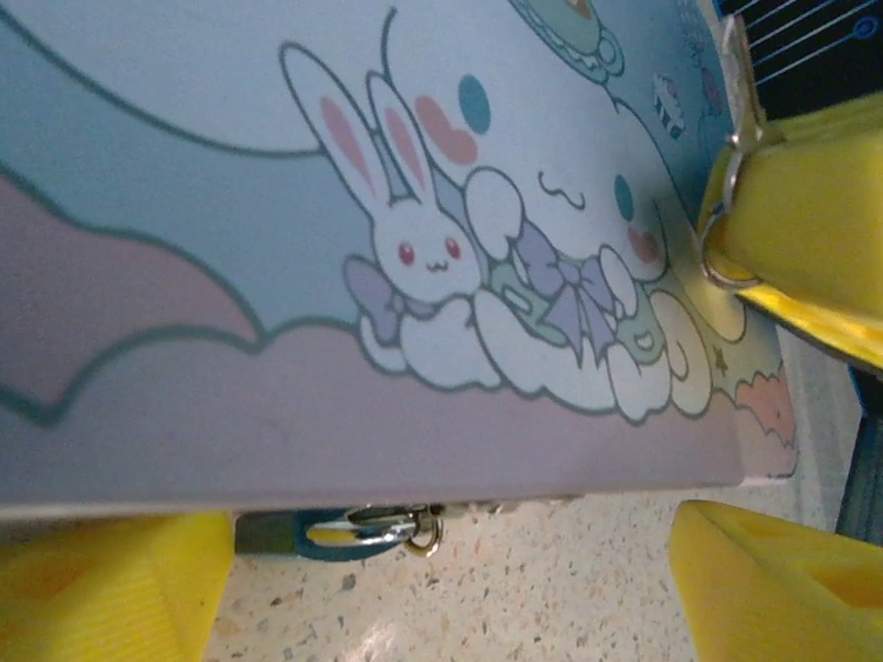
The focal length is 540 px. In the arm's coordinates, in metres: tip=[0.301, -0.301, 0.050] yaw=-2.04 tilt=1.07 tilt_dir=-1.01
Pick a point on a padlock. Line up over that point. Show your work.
Padlock: pixel (311, 533)
Going straight down, the gripper lands at: (448, 527)
Gap right in the picture ≈ -0.021 m
Gap up in the picture ≈ -0.001 m
Picture right, in the arm's axes = (cos(yaw), sin(yaw)) = (cos(-2.04), sin(-2.04)) = (-0.452, -0.892)
Picture up, in the arm's axes = (-sin(yaw), cos(yaw)) = (0.892, -0.452)
Move = gap right · picture right + gap up · picture up = -0.021 · (-0.452, -0.892) + (-0.001) · (0.892, -0.452) = (0.009, 0.019) m
New position = tip + move = (0.301, -0.301) + (0.009, 0.019) = (0.310, -0.282) m
Distance to move = √(0.009² + 0.019²) = 0.021 m
Already lined up (within 0.02 m)? 0.021 ≥ 0.02, so no
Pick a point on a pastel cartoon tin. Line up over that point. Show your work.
Pastel cartoon tin: pixel (415, 207)
Going straight down, the gripper lands at: (448, 527)
Gap right in the picture ≈ -0.039 m
Gap up in the picture ≈ 0.030 m
Picture right, in the arm's axes = (cos(yaw), sin(yaw)) = (cos(-2.04), sin(-2.04)) = (-0.452, -0.892)
Picture up, in the arm's axes = (-sin(yaw), cos(yaw)) = (0.892, -0.452)
Move = gap right · picture right + gap up · picture up = -0.039 · (-0.452, -0.892) + 0.030 · (0.892, -0.452) = (0.044, 0.021) m
New position = tip + move = (0.301, -0.301) + (0.044, 0.021) = (0.345, -0.280) m
Distance to move = √(0.044² + 0.021²) = 0.049 m
Already lined up (within 0.02 m)? 0.049 ≥ 0.02, so no
